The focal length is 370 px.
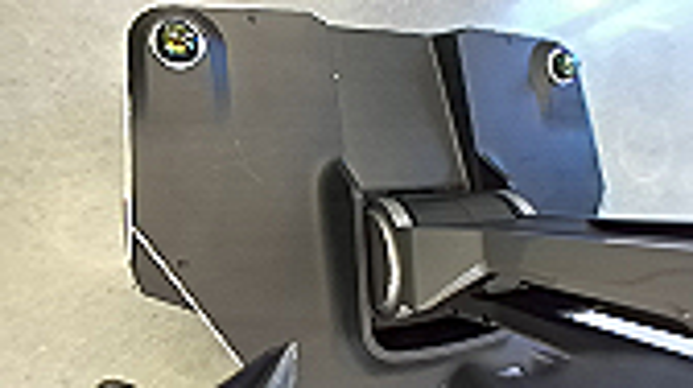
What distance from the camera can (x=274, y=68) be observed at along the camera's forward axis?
439 millimetres

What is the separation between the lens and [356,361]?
1.316ft

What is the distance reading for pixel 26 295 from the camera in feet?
1.98

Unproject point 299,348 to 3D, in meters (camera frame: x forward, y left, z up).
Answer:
(0.392, 0.050, -0.162)

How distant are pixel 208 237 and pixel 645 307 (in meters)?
0.36

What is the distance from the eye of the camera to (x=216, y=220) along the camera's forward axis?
15.58 inches

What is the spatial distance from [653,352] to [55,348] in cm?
78.1

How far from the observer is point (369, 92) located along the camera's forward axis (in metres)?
0.51

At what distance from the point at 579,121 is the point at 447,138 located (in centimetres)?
22.5

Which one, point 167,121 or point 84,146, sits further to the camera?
point 84,146

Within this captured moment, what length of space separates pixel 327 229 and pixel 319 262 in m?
0.04

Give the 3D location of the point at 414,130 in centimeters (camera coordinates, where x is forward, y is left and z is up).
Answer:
(52.0, -9.5, 8.9)

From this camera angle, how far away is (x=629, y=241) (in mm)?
202

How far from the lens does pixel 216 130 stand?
0.41m

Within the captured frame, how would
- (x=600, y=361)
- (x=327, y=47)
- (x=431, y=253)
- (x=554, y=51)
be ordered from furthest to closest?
1. (x=554, y=51)
2. (x=327, y=47)
3. (x=431, y=253)
4. (x=600, y=361)

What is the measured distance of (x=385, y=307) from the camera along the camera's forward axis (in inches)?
14.48

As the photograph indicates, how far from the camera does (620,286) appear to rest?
20.0 centimetres

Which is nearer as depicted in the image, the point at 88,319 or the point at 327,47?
the point at 327,47

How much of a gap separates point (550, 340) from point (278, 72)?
14.76 inches

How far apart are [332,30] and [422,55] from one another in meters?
0.14

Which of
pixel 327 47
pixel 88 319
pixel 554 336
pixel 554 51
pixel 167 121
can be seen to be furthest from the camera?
pixel 88 319

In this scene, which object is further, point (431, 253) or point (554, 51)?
point (554, 51)

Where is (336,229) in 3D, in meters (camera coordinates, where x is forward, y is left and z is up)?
(0.420, 0.011, -0.039)
